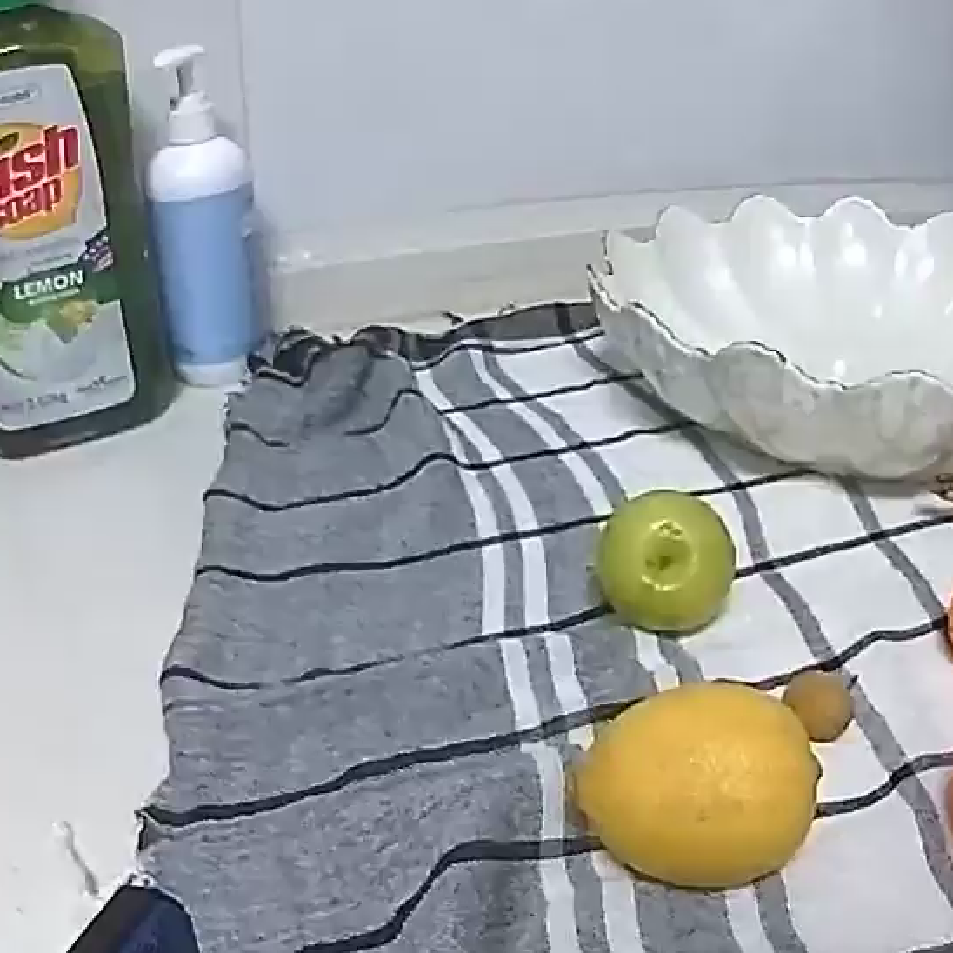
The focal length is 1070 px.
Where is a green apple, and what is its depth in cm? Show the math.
Location: (663, 559)
Edge pixels: (595, 554), (736, 569)
Span in the image = √((736 − 595)² + (569 − 554)²) = 142 px
Physical span ≈ 4.9 cm
Depth = focal length × physical span ÷ span in the image = 1070 × 4.9 ÷ 142 = 36.9 cm
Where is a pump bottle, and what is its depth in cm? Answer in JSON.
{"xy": [204, 242], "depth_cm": 50.7}
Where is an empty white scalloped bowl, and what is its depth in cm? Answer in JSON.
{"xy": [868, 329], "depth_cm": 59.9}
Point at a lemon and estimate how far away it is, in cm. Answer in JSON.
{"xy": [699, 783], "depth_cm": 26.4}
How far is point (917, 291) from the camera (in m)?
0.604
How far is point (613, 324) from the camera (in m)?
0.487
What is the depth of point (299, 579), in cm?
39.9
